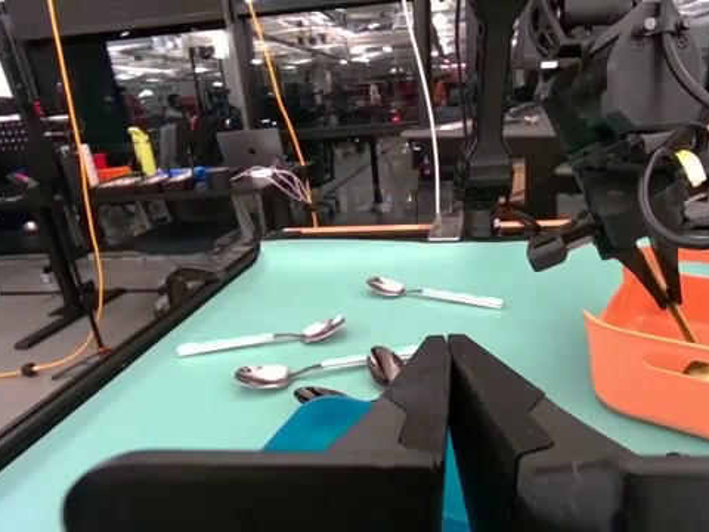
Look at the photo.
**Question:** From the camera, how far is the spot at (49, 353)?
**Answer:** That's 273 cm.

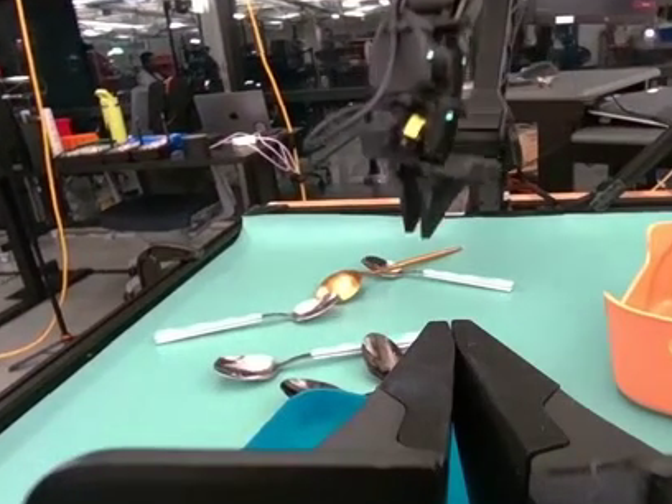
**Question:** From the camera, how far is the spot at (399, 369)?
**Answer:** That's 8 cm.

